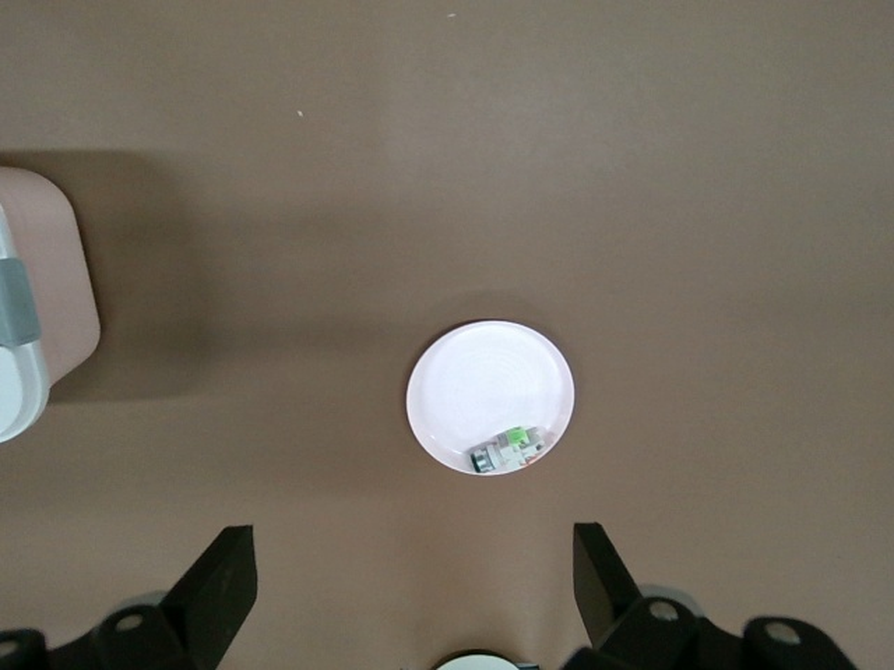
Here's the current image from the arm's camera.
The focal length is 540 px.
(1) Along the approach direction, how far is the plate seen at (492, 377) past the fingertips?
Solution: 433 mm.
(2) Compared with the jaws, is the plate seen at (492, 377) on the left or the right?
Solution: Right.
